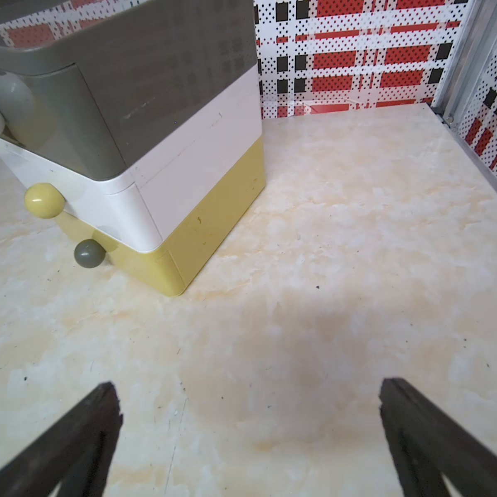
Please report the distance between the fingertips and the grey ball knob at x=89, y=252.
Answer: around 10.1 in
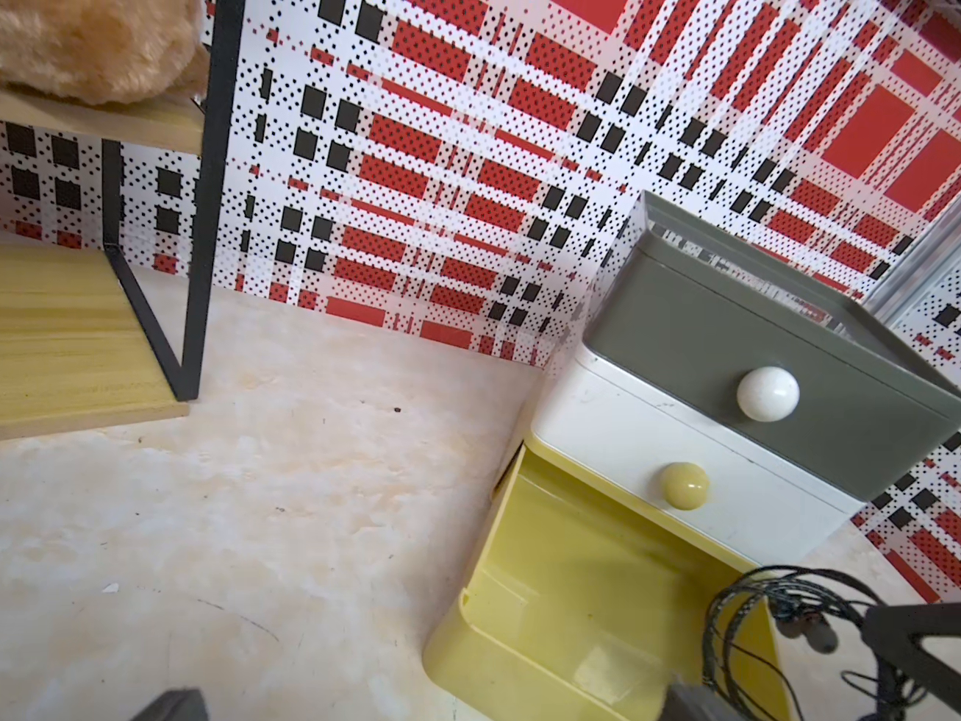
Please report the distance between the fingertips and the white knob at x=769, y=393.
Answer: around 10.2 in
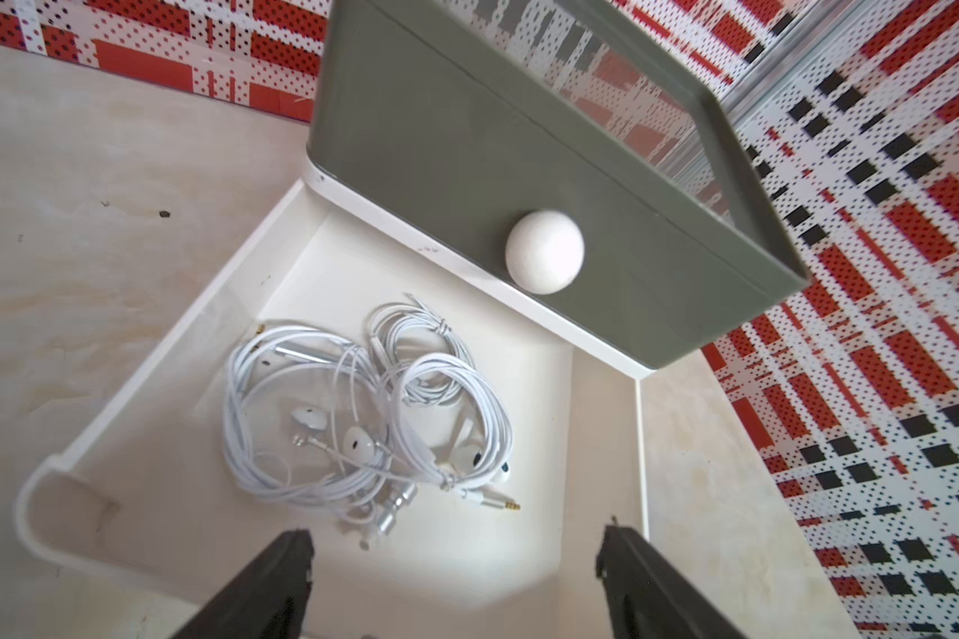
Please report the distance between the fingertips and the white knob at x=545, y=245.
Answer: around 3.7 in
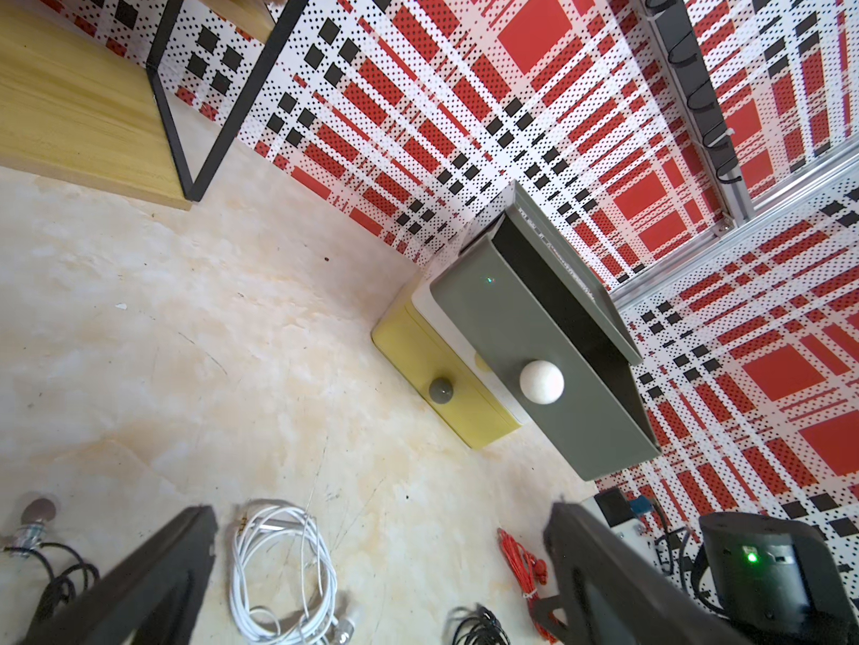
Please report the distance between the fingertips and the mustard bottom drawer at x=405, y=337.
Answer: around 13.0 in
